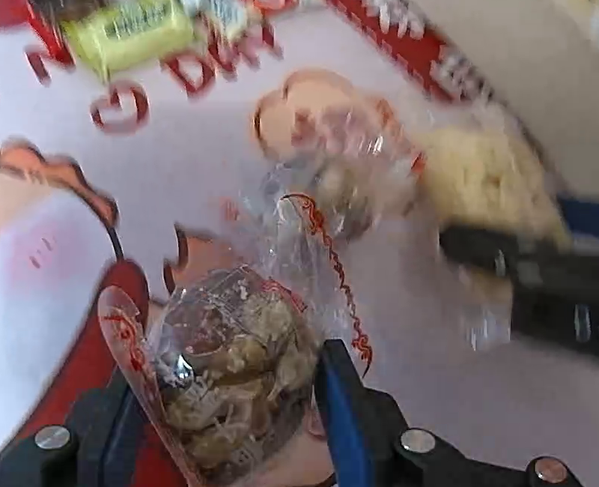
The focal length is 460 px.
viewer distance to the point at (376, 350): 19 cm
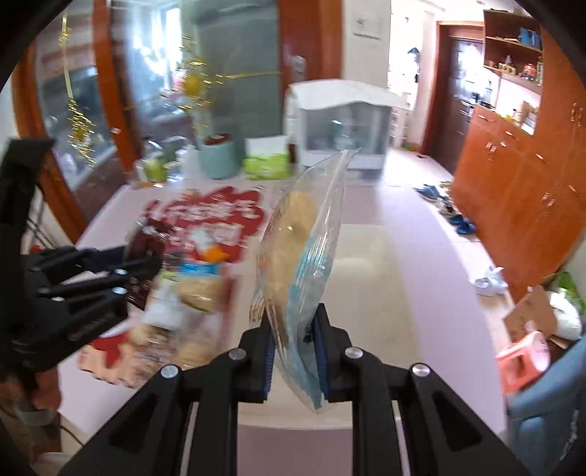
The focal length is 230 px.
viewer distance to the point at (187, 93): 54 cm
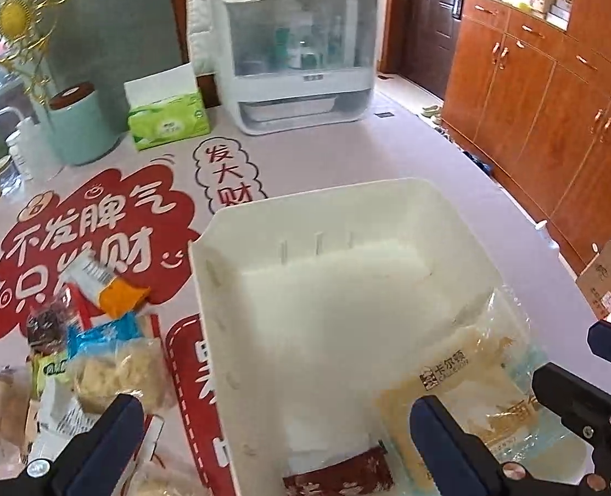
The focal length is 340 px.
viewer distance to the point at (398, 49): 275 cm
